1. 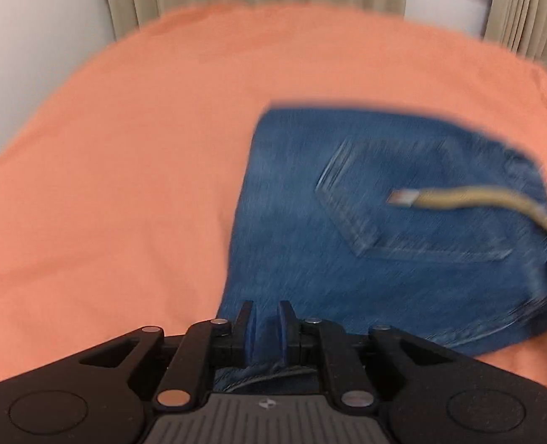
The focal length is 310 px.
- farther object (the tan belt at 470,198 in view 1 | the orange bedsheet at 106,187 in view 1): orange bedsheet
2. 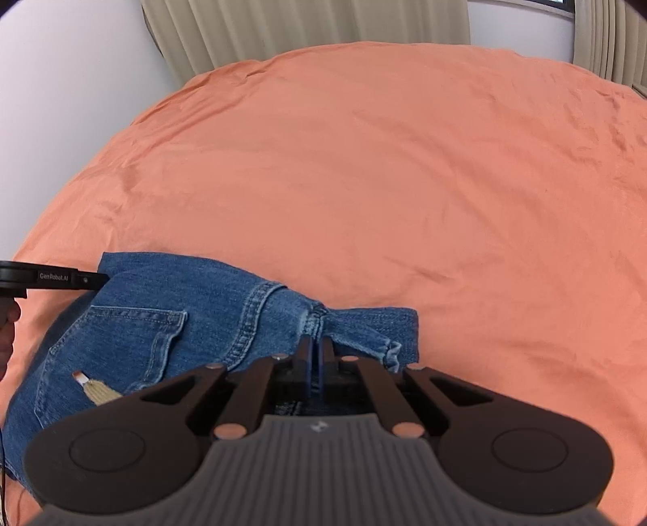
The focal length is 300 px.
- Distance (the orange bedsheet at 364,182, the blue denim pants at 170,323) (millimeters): 170
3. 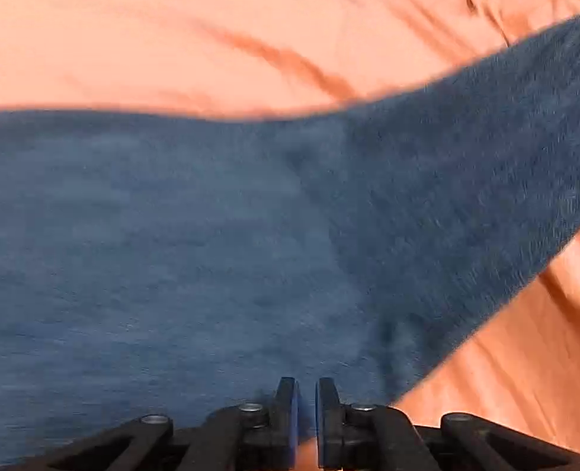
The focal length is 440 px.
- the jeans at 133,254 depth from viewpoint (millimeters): 218
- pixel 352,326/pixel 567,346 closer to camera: pixel 352,326
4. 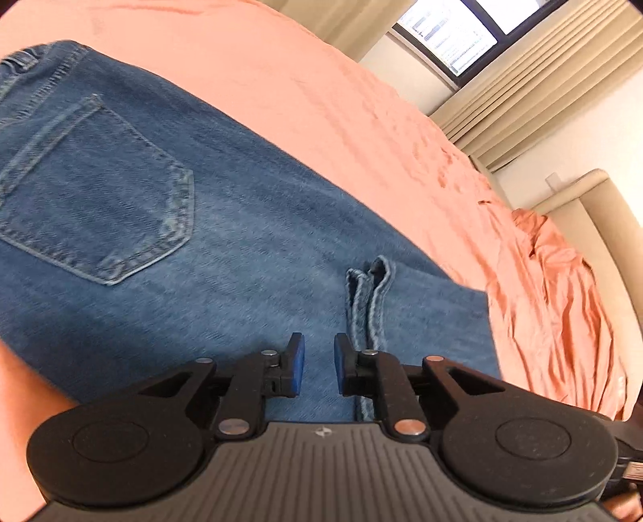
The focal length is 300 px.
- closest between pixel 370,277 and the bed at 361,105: pixel 370,277
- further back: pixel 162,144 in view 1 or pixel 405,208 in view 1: pixel 162,144 in view 1
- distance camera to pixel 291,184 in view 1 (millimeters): 264
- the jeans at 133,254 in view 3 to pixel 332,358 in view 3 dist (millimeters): 115
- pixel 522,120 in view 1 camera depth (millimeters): 419
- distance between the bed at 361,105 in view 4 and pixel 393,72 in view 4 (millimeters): 1068
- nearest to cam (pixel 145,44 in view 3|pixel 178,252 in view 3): pixel 178,252 in view 3
